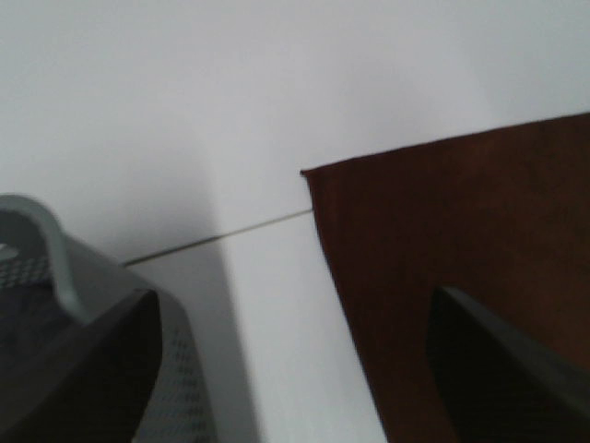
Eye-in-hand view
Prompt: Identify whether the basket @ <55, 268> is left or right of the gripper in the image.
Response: left

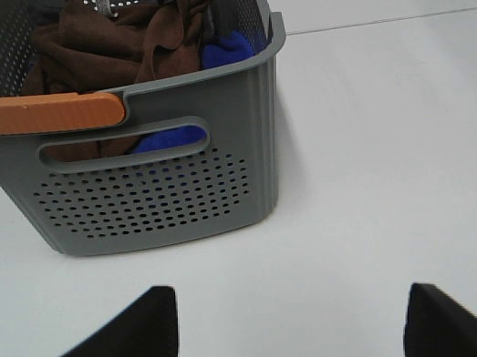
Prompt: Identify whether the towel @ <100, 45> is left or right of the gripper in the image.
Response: left

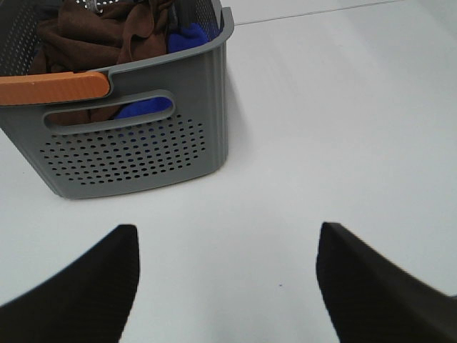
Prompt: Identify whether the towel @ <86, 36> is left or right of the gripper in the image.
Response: left

